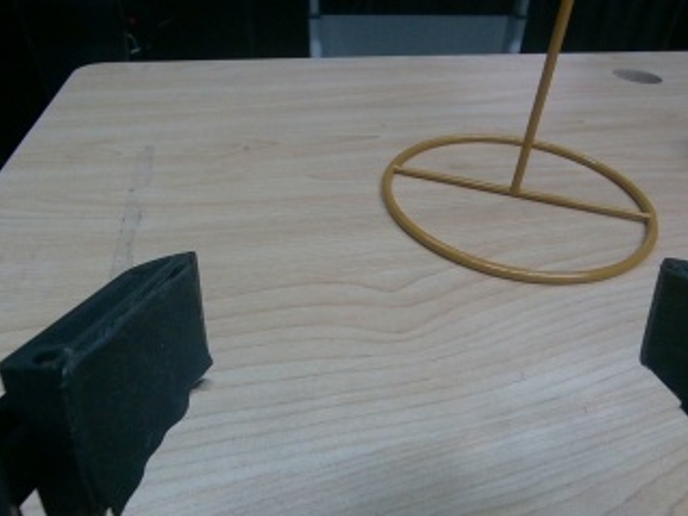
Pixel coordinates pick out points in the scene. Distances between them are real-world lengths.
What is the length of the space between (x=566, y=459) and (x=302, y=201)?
0.186 metres

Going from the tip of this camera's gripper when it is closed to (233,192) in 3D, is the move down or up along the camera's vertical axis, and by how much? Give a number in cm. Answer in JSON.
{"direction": "up", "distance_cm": 4.6}

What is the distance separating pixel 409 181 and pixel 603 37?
2.499m

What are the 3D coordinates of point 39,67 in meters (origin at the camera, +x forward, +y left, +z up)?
(1.174, 0.726, 0.457)

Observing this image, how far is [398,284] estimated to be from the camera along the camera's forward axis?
21.6 centimetres

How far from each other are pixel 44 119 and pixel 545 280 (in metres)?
0.363

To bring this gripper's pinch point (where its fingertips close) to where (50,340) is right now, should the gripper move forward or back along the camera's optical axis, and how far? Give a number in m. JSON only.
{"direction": "back", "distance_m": 0.049}

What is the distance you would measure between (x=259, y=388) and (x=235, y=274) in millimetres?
66

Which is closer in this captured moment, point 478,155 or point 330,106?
point 478,155

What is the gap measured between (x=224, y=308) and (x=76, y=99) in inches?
11.19

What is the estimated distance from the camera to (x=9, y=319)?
0.658 feet

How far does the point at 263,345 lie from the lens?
18.9 centimetres

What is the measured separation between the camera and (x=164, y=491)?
0.144 m

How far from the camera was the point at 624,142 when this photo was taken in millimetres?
342

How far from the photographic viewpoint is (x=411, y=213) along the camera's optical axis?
0.261 metres

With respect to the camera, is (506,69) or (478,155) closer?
(478,155)

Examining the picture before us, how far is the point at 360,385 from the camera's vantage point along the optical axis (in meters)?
0.173

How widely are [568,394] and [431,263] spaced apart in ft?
0.287

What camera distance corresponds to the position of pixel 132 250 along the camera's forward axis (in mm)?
236

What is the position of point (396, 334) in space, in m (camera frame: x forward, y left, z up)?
(0.192, -0.022, -0.031)

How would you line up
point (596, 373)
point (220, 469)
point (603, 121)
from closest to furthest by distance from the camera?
point (220, 469) → point (596, 373) → point (603, 121)

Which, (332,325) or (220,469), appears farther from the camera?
(332,325)

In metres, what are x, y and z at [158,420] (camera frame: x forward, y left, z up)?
(0.077, 0.030, -0.026)

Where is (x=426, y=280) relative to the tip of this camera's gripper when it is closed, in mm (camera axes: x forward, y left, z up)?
(105, -21, -3)

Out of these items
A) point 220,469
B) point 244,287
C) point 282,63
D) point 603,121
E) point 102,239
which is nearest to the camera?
point 220,469

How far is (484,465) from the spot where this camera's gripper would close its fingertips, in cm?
7.5

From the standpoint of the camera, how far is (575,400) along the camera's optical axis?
165 millimetres
